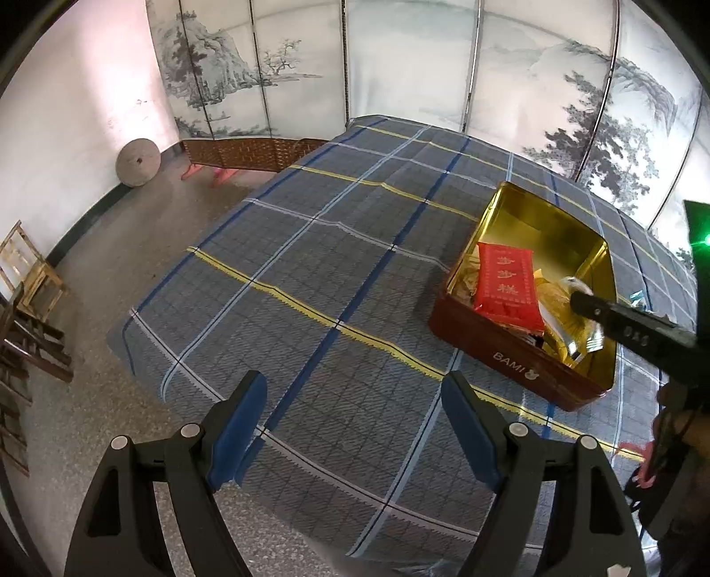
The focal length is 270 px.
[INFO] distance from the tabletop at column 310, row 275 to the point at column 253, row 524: 0.797 m
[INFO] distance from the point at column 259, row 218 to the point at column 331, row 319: 0.181 m
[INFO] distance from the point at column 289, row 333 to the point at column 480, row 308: 0.157 m
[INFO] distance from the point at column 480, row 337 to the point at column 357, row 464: 0.130 m
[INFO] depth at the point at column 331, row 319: 0.237 m
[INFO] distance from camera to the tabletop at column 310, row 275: 0.266 m
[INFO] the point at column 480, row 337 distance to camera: 0.192 m
